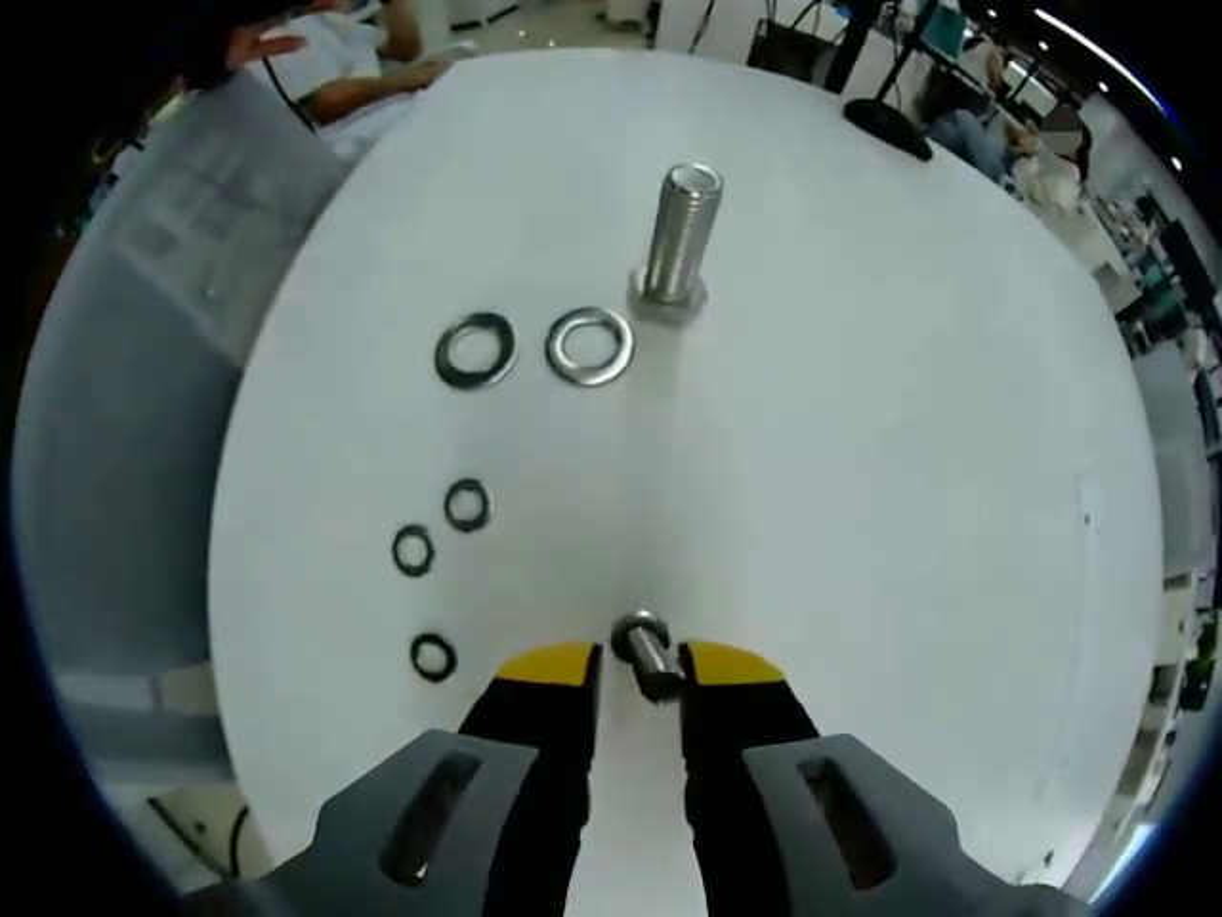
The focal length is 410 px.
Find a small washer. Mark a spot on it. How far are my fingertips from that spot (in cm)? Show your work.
Where the fingertips would meet: at (637, 651), depth ≈ 12.5 cm
Small washer: at (587, 377), depth ≈ 14.9 cm
Ahead = object depth - fingertip depth = 14.9 - 12.5 = 2.4 cm
Right of the fingertips ≈ -1.9 cm
Down from the fingertips ≈ -9.5 cm
Total distance = sqrt(ahead^2 + right^2 + down^2) = sqrt(2.4^2 + (-1.9)^2 + (-9.5)^2) = 10.0 cm
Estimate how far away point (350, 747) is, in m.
0.106
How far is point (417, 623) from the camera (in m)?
0.124
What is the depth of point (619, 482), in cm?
14.1
